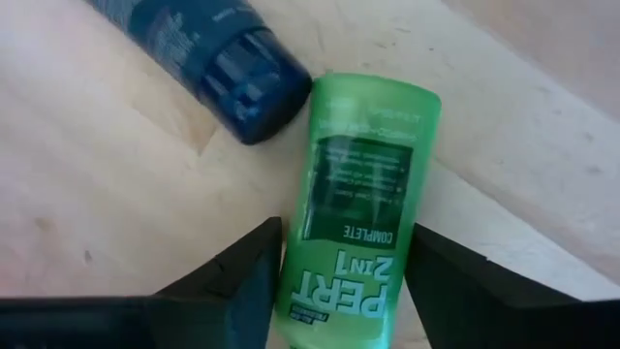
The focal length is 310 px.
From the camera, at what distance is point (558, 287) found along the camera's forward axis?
0.125 m

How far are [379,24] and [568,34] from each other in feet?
0.241

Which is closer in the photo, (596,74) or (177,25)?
(177,25)

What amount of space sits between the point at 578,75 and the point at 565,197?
1.89 inches

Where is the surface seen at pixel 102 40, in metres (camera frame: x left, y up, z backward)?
(0.085, 0.055, -0.125)

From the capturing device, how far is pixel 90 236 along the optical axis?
0.424 feet

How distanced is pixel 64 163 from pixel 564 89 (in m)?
0.203

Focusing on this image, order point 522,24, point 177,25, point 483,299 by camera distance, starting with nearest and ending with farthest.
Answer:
point 483,299
point 177,25
point 522,24

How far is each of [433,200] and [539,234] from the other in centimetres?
4.5

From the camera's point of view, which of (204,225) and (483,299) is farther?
(204,225)

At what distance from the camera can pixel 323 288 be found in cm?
8.7

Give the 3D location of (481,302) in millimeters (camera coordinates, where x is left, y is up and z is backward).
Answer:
(-34, -25, -63)

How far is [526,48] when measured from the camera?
0.121 metres

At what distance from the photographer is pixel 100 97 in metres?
0.126

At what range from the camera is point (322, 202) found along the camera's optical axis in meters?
0.088

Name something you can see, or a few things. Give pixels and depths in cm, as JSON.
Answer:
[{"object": "bright green packet", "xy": [363, 194], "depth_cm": 8.6}, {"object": "dark tube", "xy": [218, 53], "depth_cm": 9.7}]

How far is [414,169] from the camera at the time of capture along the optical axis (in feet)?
0.290

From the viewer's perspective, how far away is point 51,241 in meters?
0.130
